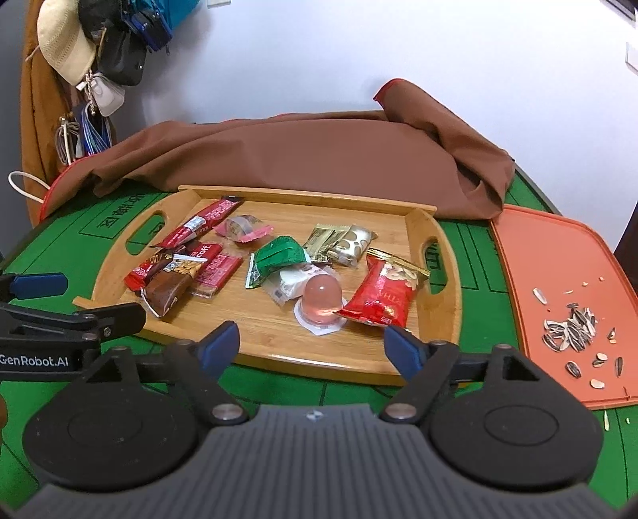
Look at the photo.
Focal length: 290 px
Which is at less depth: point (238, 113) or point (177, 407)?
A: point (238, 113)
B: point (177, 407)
B: point (177, 407)
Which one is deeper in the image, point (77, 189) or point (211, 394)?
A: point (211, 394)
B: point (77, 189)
B: point (77, 189)
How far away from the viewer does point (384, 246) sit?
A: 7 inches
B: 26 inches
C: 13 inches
C: 13 inches
